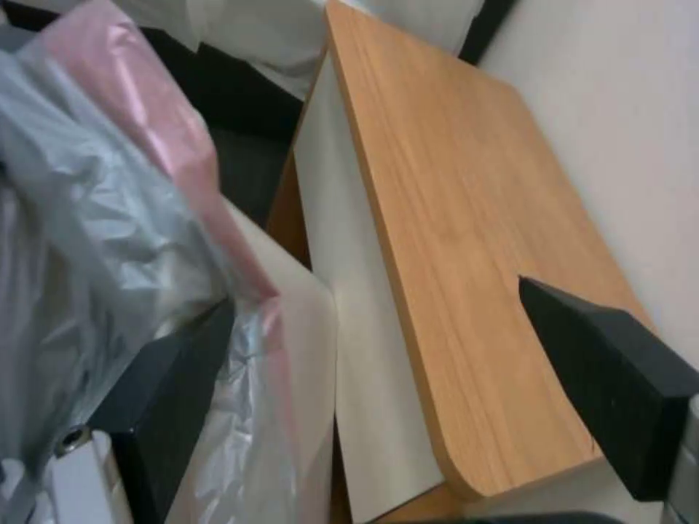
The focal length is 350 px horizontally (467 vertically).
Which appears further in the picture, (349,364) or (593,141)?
(593,141)

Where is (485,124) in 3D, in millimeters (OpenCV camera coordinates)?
(163, -127, 427)

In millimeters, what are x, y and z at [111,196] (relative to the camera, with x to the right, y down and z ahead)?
(-72, -15, 106)

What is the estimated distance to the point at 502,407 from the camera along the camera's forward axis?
0.773ft

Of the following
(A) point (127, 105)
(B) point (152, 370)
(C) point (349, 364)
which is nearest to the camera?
(B) point (152, 370)

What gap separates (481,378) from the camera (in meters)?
0.239

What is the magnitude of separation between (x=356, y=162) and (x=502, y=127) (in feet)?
0.738

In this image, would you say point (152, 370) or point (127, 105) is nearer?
point (152, 370)

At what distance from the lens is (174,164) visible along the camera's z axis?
0.111 meters

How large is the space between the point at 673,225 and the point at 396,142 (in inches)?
12.52

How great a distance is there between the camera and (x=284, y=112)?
58.2 cm

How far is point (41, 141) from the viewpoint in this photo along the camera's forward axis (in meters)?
0.100

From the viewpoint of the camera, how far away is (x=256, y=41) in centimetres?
45.6

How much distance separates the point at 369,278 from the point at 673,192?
0.350 m

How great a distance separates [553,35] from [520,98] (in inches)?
2.97

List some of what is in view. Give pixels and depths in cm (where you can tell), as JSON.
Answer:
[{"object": "trash can", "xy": [301, 319]}, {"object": "tabletop", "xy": [473, 219], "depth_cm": 32.2}, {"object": "bag", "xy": [108, 219], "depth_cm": 10.5}]

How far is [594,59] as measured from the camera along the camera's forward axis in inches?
17.85

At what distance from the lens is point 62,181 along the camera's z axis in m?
0.103
